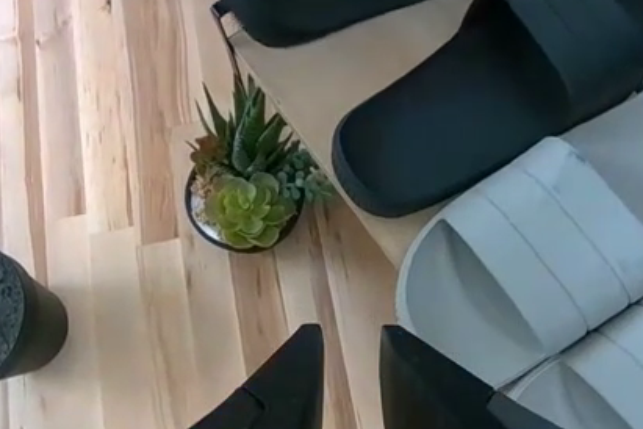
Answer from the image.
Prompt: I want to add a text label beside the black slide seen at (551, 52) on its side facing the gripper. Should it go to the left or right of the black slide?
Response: left

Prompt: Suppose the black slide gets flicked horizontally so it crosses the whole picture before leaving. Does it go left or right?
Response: left

